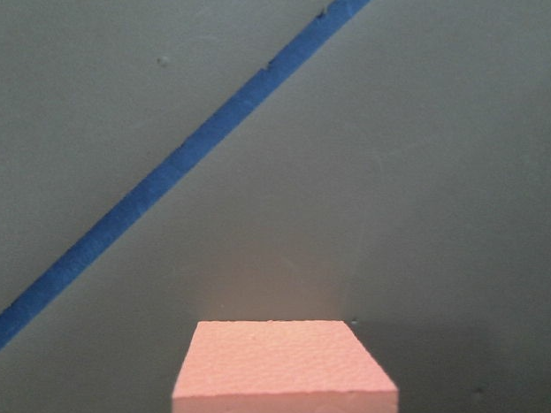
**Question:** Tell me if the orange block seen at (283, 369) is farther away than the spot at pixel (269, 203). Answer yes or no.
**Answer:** No.

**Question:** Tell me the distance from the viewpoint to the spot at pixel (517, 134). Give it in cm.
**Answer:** 17.5 cm.

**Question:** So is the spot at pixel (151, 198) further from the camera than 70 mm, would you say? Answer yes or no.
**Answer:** Yes.

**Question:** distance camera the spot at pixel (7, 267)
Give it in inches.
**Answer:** 6.1 in.

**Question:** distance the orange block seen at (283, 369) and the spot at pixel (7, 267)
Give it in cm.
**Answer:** 11.2 cm.

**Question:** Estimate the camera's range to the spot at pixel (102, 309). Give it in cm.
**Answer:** 15.9 cm.

